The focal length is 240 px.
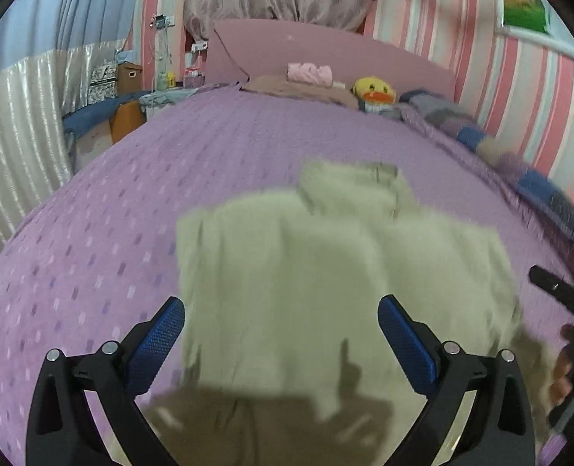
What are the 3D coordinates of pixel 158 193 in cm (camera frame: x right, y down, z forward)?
(-21.2, -6.5, 34.7)

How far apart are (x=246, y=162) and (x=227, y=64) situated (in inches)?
55.20

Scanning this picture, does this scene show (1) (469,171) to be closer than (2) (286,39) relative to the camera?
Yes

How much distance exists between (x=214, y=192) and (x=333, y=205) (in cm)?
19.1

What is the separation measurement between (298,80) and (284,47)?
31.8 cm

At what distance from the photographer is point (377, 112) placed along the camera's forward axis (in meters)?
1.264

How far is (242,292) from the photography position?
0.177m

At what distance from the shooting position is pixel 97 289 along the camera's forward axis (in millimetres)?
200

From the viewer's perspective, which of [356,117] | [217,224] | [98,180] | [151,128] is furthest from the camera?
[356,117]

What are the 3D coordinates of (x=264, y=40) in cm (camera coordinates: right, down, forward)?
(-14.2, -132.7, 122.6)

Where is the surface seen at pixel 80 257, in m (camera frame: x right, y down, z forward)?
(-0.274, 0.033, 0.223)

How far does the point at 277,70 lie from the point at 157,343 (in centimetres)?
171.7

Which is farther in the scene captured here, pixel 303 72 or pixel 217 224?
pixel 303 72

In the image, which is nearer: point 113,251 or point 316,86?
point 113,251

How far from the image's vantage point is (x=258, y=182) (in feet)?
1.337

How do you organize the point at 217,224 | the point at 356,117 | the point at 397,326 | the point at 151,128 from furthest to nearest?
the point at 356,117
the point at 151,128
the point at 217,224
the point at 397,326

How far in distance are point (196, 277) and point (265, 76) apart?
5.015 ft

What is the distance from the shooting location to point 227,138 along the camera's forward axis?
21.81 inches

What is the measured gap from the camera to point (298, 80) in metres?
1.273

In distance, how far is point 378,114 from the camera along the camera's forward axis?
121.5 centimetres

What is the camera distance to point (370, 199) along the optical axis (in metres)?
0.317

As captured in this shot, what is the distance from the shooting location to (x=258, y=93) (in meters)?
1.132

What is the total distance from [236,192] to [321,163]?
0.506ft
